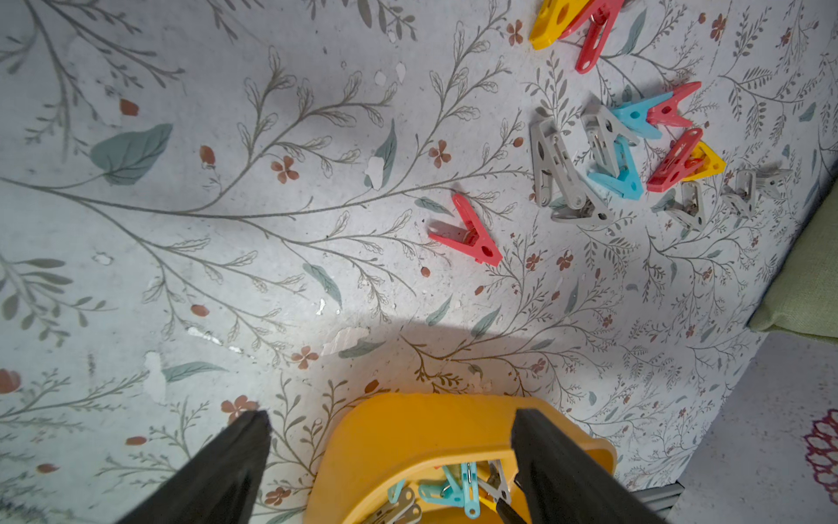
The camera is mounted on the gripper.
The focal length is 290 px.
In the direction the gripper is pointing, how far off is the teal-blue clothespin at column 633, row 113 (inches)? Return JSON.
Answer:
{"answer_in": 6.6}
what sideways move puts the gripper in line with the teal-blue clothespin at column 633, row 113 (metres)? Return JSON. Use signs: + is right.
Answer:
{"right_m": 0.168}
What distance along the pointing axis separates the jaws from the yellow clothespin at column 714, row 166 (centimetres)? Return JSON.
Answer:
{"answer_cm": 20.8}
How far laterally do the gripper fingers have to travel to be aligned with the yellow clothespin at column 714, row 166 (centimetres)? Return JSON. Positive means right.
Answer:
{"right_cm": 28.5}
